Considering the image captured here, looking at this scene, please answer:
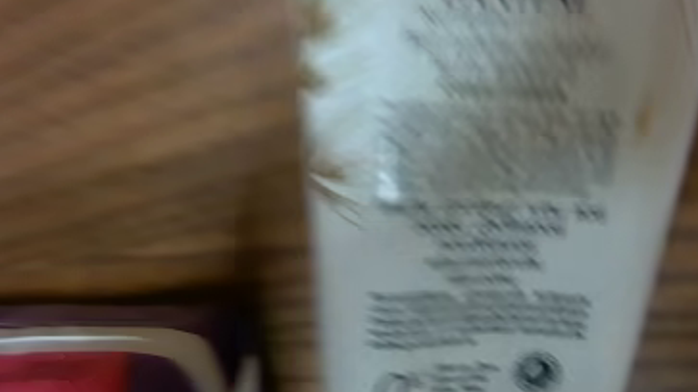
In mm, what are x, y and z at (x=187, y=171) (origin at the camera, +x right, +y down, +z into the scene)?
(-37, -5, 144)

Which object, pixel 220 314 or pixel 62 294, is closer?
pixel 220 314

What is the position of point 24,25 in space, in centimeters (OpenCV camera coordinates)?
(-7.3, -3.8, 14.2)

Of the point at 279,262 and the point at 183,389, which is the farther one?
the point at 279,262

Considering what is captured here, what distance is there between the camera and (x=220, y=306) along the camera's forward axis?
5.93 inches

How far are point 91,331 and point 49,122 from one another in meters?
0.052

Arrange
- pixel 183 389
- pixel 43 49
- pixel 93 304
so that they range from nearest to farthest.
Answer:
pixel 183 389
pixel 43 49
pixel 93 304

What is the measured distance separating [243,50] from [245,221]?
0.127 ft

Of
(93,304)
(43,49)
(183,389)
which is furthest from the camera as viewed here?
(93,304)

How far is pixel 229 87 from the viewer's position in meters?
0.135

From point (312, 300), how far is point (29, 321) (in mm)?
66

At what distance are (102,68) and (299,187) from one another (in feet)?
0.168

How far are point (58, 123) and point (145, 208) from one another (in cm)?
2.8

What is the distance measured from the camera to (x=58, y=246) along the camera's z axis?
16.1cm

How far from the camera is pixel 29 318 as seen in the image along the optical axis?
0.148m

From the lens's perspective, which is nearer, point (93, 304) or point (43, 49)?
point (43, 49)

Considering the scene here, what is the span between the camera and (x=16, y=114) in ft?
0.493

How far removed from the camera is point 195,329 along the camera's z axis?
0.135 m

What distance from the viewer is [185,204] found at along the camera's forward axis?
14.7 cm

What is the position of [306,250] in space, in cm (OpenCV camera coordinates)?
(-1.0, 1.3, 14.4)

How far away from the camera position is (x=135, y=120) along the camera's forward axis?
143 mm

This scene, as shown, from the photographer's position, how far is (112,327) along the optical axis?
0.134 metres
